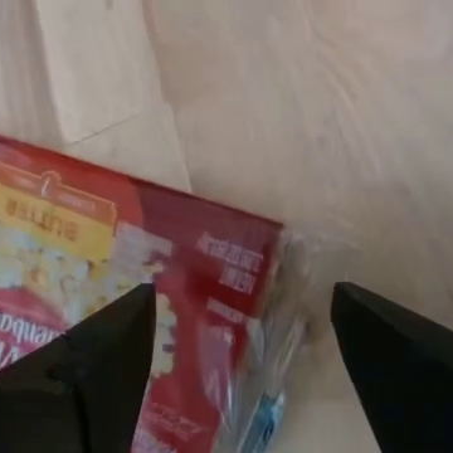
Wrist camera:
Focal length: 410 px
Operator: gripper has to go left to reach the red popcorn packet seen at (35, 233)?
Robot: Yes
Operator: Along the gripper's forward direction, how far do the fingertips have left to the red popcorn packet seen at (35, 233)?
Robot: 0.039 metres.
